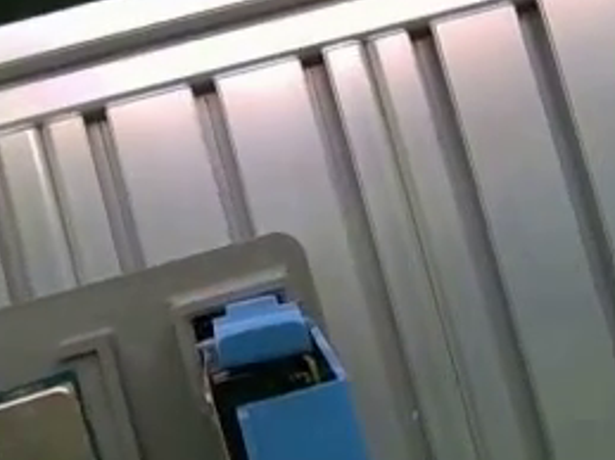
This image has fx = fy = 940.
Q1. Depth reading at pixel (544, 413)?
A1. 33.1cm.

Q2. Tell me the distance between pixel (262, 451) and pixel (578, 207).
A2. 20.8cm.

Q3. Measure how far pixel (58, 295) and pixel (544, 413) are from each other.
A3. 17.1cm.

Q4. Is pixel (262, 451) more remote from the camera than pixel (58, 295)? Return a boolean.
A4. False

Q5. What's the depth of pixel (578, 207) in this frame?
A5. 34.1cm.

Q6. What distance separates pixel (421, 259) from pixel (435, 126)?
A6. 4.7cm.

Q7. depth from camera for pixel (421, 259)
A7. 33.1cm.

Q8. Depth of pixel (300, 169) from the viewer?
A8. 32.8cm.

